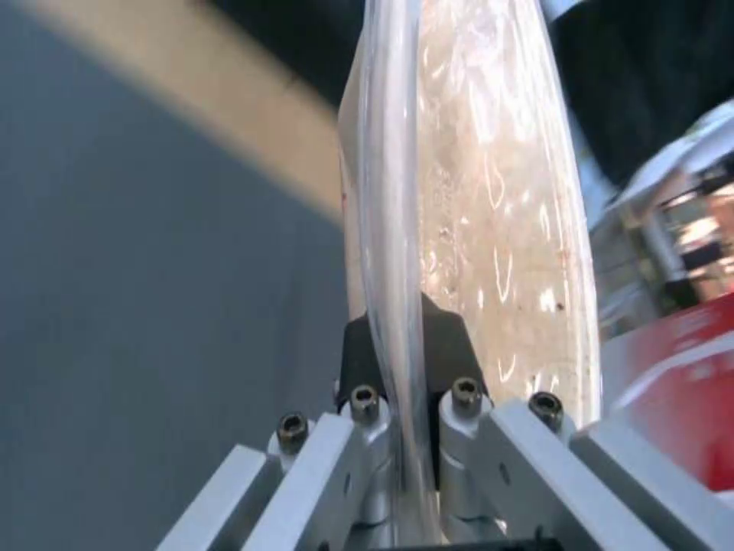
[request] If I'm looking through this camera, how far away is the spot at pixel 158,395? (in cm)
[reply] 24.0 centimetres
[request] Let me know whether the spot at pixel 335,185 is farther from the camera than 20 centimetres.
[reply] yes
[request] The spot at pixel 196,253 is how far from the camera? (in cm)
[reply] 29.4 centimetres
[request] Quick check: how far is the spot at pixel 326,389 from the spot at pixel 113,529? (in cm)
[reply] 16.4 centimetres
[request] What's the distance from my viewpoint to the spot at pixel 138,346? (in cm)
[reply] 24.4 centimetres
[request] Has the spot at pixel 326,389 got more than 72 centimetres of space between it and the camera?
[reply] no
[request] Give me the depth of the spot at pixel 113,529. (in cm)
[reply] 20.2 centimetres
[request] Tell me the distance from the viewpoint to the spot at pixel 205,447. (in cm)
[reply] 24.6 centimetres
